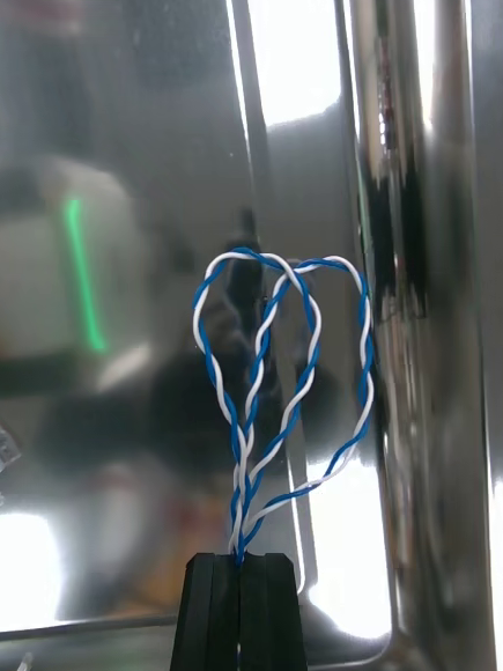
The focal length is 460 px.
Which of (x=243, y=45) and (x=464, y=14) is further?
(x=243, y=45)

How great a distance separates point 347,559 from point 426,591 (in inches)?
1.03

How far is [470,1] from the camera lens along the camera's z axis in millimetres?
94

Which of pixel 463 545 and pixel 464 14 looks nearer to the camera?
pixel 464 14

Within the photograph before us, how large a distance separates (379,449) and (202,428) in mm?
55

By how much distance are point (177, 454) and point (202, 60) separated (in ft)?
0.373

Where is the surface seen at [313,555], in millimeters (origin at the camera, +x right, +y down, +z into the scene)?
(20, 72, 147)

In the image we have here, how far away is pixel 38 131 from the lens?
0.418 ft

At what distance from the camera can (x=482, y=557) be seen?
0.388 ft

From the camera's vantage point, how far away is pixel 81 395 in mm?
140

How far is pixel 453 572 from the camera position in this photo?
0.132 meters

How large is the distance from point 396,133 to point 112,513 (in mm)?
141

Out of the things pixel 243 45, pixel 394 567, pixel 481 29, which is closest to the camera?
pixel 481 29

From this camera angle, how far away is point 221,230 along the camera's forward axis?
0.131 metres

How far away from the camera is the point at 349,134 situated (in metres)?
0.127

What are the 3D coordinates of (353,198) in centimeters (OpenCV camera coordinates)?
(2.8, -3.8, 12.9)

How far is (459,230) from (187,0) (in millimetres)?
93

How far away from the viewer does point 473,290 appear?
10.7cm

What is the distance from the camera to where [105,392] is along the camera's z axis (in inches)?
5.49

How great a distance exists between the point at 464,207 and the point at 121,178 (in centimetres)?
9.0

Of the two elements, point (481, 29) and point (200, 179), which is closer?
point (481, 29)

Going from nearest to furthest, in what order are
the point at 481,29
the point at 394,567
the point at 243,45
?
the point at 481,29
the point at 243,45
the point at 394,567

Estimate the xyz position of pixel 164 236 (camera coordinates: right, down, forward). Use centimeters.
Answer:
(-2.5, -2.8, 13.2)
